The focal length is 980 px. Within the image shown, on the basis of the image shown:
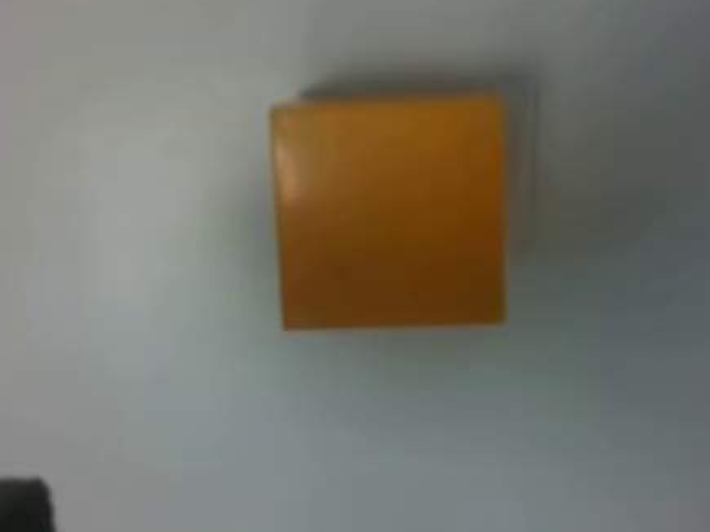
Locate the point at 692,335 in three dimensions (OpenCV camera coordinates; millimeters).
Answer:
(72, 15, 211)

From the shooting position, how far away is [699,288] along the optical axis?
0.209 meters

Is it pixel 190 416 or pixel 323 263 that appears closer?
pixel 323 263

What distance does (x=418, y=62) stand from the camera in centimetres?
20.3

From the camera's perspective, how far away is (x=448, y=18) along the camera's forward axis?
201mm

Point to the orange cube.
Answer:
(390, 211)

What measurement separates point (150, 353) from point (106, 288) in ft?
0.057

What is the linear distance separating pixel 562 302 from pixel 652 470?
0.142 feet

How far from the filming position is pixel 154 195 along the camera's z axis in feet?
0.688

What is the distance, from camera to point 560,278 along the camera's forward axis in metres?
0.210

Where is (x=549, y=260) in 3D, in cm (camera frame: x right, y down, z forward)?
(4.1, -0.1, 21.0)

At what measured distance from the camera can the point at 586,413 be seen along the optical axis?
0.216 meters

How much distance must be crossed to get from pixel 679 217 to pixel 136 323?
118mm

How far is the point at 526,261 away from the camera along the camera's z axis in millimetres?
210

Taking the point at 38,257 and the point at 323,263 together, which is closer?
the point at 323,263

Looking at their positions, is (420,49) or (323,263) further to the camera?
(420,49)

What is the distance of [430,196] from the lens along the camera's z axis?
16.7cm

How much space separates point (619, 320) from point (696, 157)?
0.037 m
